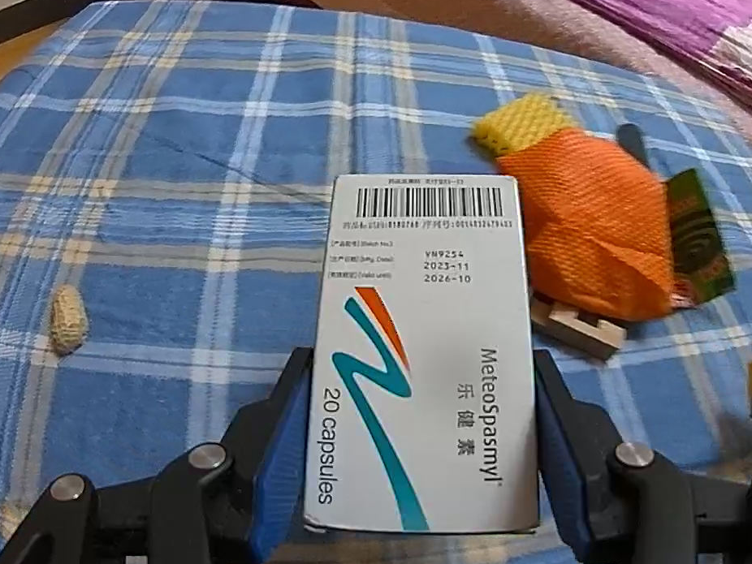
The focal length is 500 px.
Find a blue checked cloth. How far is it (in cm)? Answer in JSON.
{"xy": [156, 162], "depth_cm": 21.4}
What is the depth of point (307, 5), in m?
1.271
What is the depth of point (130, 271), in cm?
17.4
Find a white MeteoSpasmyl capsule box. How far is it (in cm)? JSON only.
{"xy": [422, 437], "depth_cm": 9.7}
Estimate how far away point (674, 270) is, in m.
0.229
